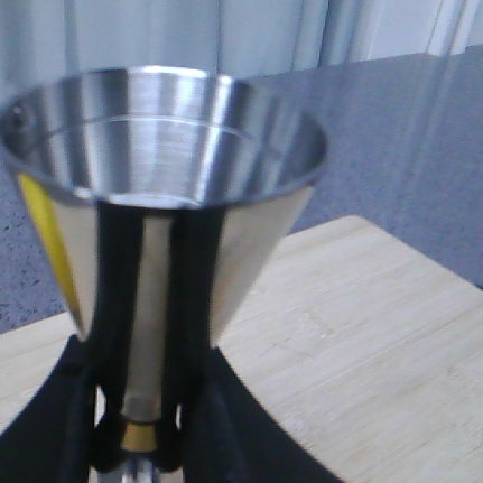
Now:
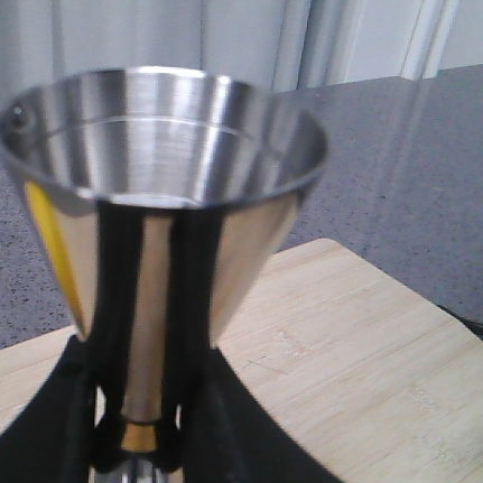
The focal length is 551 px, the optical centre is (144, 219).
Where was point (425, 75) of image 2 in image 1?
[452, 52]
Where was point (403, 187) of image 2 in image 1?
[433, 165]
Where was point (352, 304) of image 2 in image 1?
[382, 284]
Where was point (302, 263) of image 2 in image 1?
[327, 242]
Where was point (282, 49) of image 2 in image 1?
[303, 25]
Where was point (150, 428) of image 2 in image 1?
moved
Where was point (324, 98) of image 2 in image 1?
[346, 75]
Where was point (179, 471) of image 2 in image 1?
on the gripper
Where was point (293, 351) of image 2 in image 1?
[319, 333]
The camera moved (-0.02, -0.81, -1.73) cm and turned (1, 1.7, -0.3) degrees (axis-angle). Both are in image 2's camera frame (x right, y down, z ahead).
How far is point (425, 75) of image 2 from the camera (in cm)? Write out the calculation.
Same point in image 1: (452, 52)
Lens distortion: small
With the camera's turn undone = (452, 52) rotated by (-1, -1.7, 0.3) degrees = (430, 67)
Shift in y = 67 − 75 = -8 px, too small to triangulate
Depth ≈ 83.6 cm
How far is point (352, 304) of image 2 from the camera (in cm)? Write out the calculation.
Same point in image 1: (382, 284)
Lens distortion: small
With the camera's turn undone = (382, 284) rotated by (-1, -1.7, 0.3) degrees = (363, 294)
Shift in x = 363 − 352 = 11 px
Pixels from centre = 363 − 144 = 219 px
Depth = (focal length × move right − pixels from centre × move ahead) ÷ shift = (551 × (-0.02) − 219 × (-1.73)) ÷ 11 = (-11.02 − (-378.87)) ÷ 11 = 367.85 ÷ 11 = 33.4 cm
